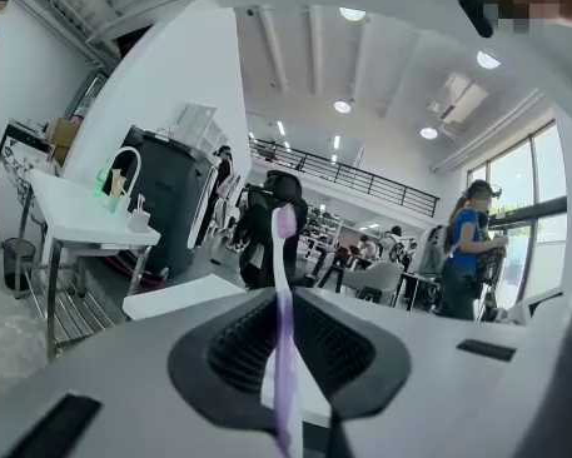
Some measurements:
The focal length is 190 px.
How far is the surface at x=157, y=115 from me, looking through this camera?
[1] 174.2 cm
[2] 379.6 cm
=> 1
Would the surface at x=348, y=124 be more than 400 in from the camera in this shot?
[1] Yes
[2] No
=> 2
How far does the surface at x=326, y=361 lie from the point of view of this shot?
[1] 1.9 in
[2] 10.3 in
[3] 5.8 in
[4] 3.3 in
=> 4
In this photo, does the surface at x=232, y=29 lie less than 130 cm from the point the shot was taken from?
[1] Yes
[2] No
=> 2
